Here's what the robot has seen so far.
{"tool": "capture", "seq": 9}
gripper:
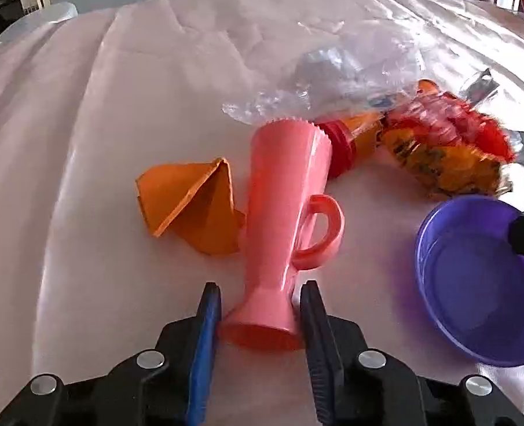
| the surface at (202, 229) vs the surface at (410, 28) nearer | the surface at (202, 229) |
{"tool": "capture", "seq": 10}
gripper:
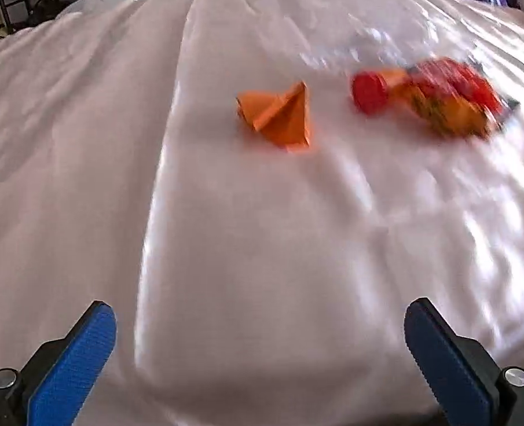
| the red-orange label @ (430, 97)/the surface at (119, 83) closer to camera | the red-orange label @ (430, 97) |
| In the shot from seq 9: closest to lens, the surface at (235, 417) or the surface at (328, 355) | the surface at (328, 355) |
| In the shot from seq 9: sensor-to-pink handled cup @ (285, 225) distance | 118 millimetres |
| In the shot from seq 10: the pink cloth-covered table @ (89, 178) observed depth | 194 millimetres |
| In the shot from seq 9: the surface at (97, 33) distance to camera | 307 millimetres |
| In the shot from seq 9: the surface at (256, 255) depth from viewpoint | 115 millimetres |
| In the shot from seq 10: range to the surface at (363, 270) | 153 millimetres |
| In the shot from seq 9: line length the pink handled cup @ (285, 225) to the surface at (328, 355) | 49 millimetres |
